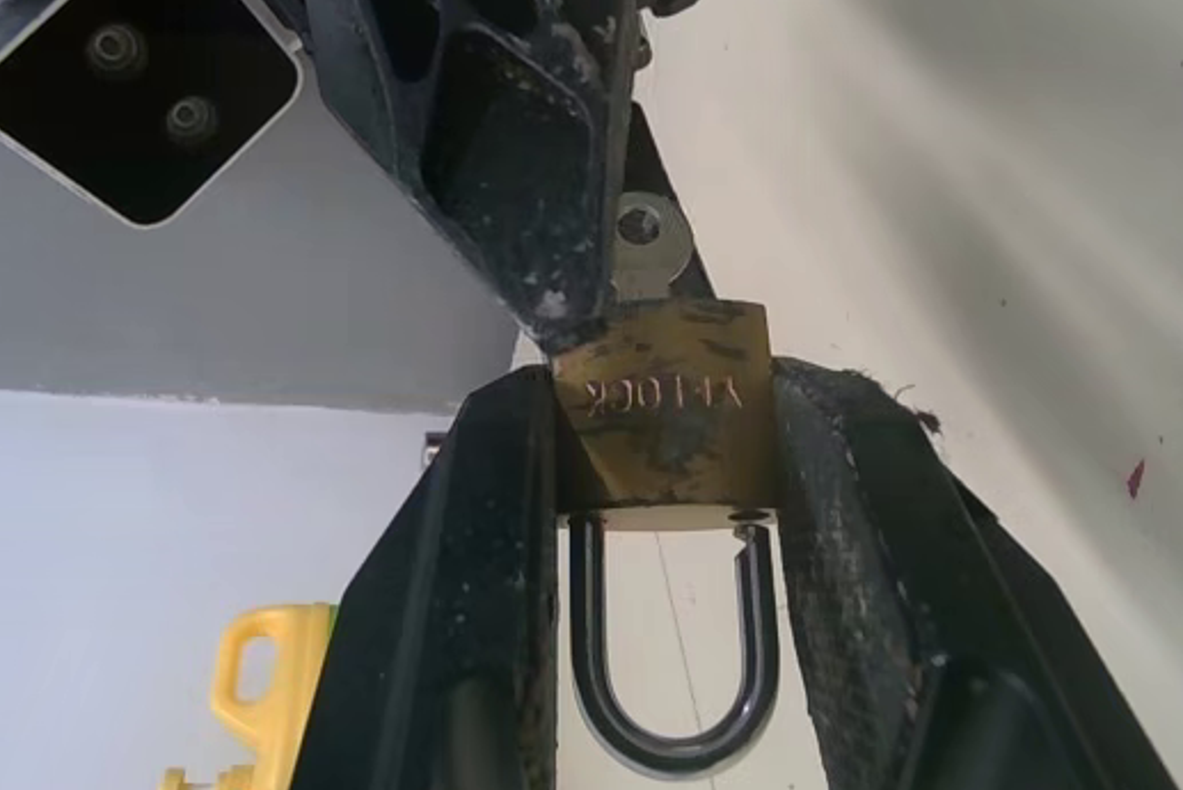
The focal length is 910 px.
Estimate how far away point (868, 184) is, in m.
0.25
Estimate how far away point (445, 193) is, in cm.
8.8
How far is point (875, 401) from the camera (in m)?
0.08
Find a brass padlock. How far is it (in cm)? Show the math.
Location: (669, 397)
Endpoints: (567, 417), (771, 410)
Size in pixels = sqrt((771 - 567)^2 + (417 - 410)^2) = 204 px
True size: about 2.1 cm
Distance = focal length * true size / size in pixels = 910 * 2.1 / 204 = 9.4 cm
